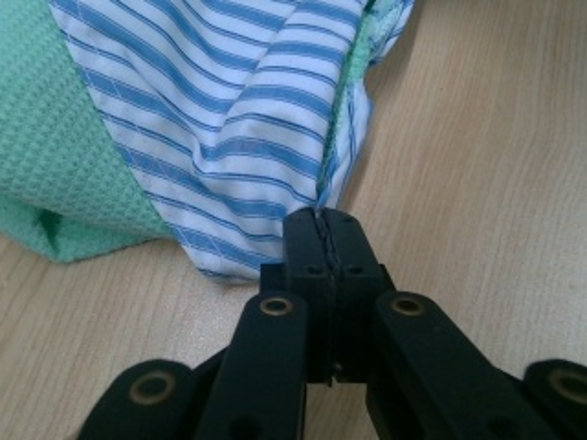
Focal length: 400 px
Less than 50 mm from the camera: is that where pixel column 173, row 123 is? Write 1 for yes and 0 for no.
0
Less than 70 mm from the camera: is that where pixel column 441, row 220 is? Write 1 for yes and 0 for no.
0
Less than 200 mm from the camera: is that where pixel column 188, row 101 is? Write 1 for yes and 0 for no.
1
Less than 160 mm from the camera: is that where pixel column 301, row 48 is? Write 1 for yes and 0 for no.
1
Less than 400 mm from the camera: is that where pixel column 498, row 37 is? Write 1 for yes and 0 for no.
1
